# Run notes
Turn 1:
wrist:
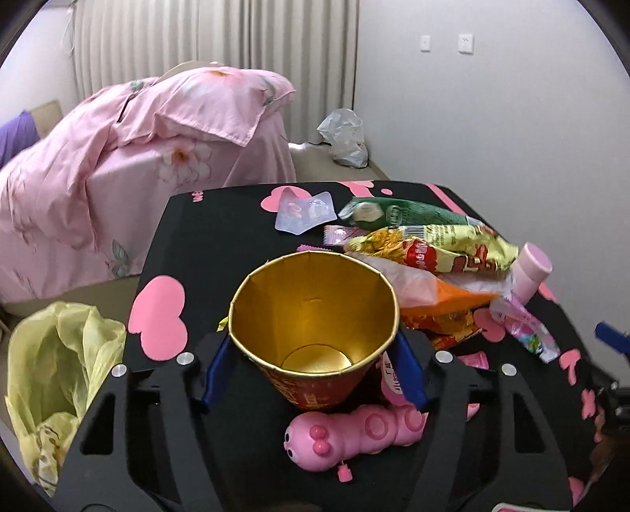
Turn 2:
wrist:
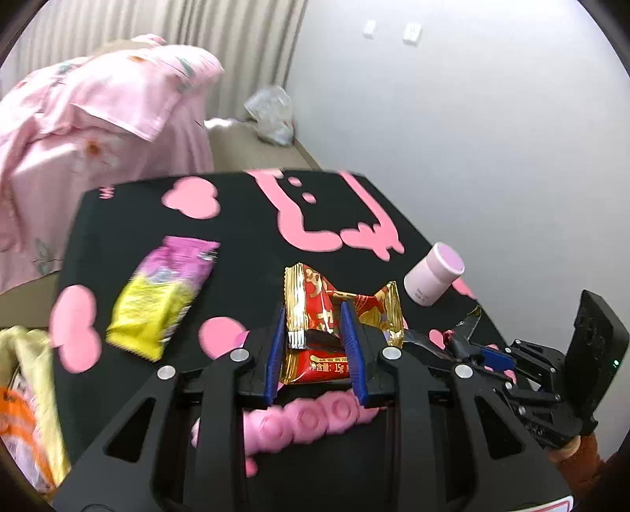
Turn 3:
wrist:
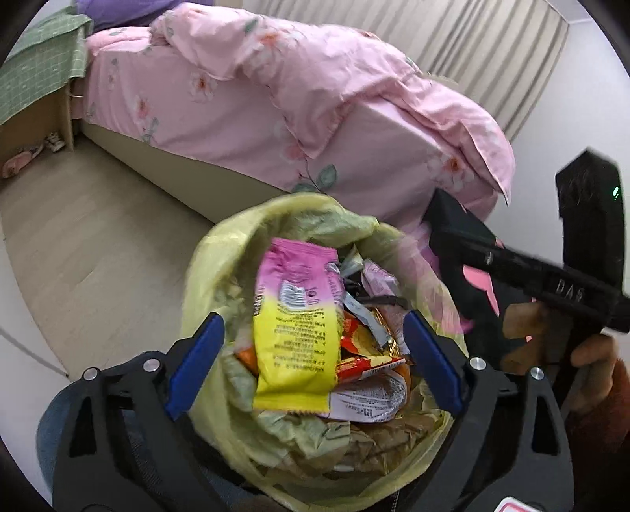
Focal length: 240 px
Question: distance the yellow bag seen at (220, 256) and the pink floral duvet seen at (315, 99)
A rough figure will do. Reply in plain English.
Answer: The distance is about 14 inches.

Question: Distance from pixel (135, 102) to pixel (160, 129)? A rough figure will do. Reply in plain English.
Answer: They're about 8 inches apart.

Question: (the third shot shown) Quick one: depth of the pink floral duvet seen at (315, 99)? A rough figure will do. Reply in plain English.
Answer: Its depth is about 14 inches.

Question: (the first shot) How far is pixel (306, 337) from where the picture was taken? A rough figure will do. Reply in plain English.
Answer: Maybe 6 inches.

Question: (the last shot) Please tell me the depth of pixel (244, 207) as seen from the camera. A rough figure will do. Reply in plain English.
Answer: Somewhere near 26 inches.

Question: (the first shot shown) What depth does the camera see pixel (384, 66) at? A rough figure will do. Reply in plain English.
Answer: Around 47 inches.

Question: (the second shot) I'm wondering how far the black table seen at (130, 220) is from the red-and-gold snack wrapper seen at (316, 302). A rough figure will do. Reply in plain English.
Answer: It comes to 10 inches.

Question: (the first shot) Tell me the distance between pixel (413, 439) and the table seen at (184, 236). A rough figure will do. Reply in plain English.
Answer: Close to 11 inches.

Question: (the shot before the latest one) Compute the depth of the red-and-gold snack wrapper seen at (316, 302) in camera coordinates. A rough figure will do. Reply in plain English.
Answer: Roughly 5 inches.

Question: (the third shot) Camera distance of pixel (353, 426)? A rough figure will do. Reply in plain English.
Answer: The depth is 5 inches.

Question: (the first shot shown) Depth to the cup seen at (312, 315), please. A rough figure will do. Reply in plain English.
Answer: The depth is 6 inches.

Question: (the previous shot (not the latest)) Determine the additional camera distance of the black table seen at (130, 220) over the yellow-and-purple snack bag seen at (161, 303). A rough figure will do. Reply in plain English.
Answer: The black table seen at (130, 220) is 3 inches farther back.

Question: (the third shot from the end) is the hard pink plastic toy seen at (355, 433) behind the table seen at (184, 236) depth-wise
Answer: no

